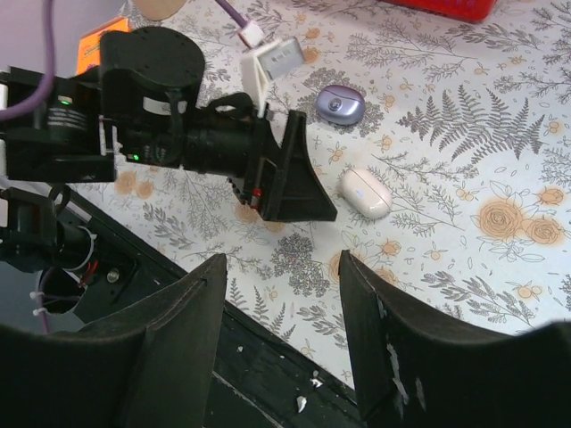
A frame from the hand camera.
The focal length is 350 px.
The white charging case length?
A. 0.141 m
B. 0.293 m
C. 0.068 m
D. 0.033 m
C
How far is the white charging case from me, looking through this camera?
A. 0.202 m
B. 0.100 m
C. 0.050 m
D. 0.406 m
D
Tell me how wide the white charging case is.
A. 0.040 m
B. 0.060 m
A
